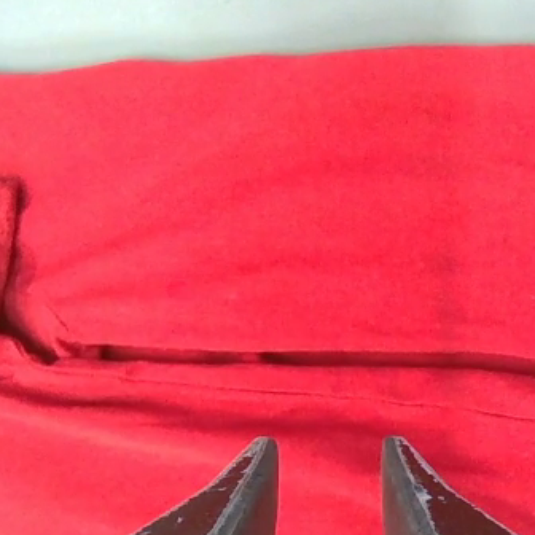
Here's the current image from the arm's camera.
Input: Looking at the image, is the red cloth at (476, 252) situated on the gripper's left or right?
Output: Right.
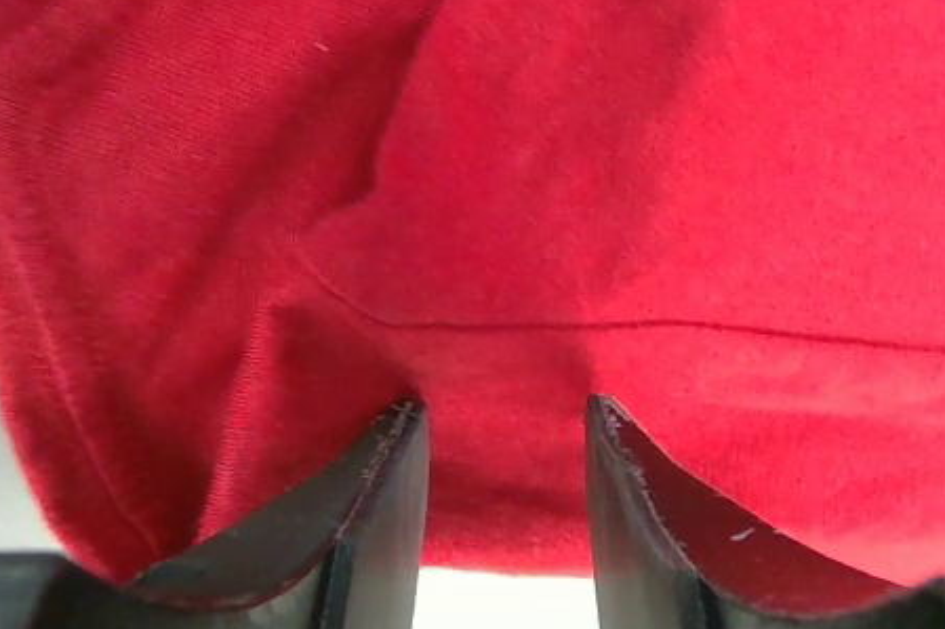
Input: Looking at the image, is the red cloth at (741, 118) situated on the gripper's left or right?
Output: Right.
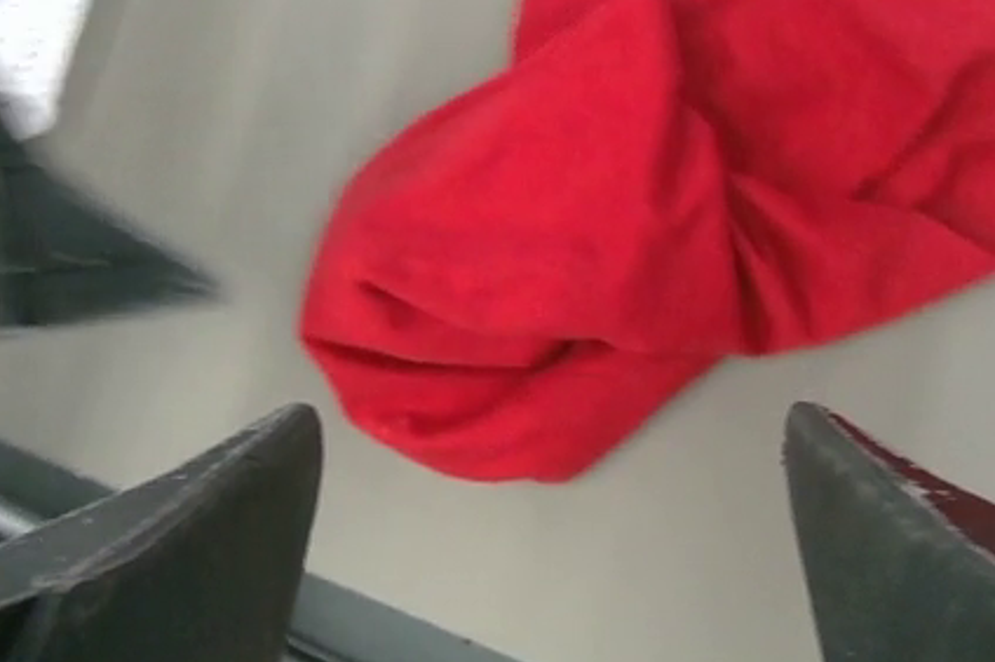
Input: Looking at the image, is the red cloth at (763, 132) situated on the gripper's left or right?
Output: Right.
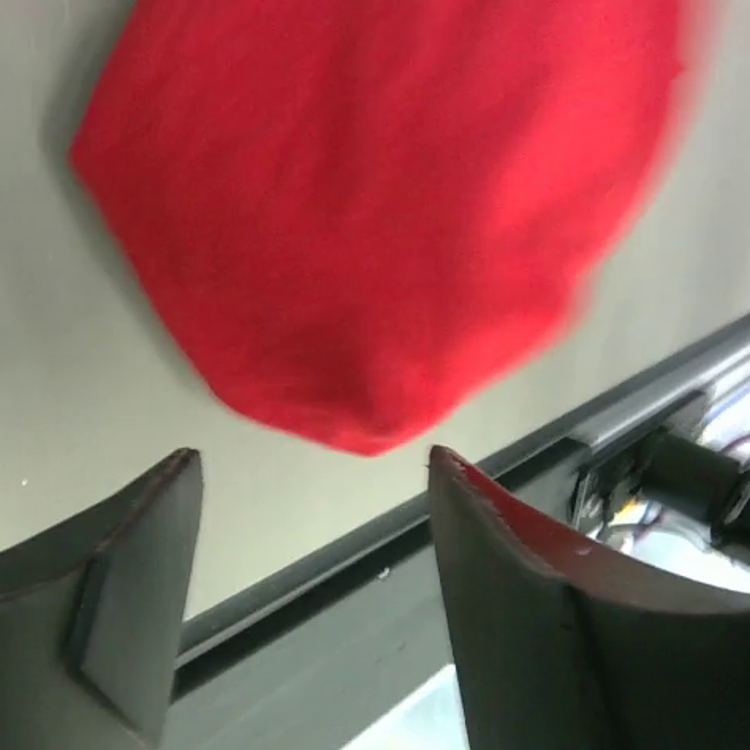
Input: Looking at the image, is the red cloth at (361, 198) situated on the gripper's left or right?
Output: Right.
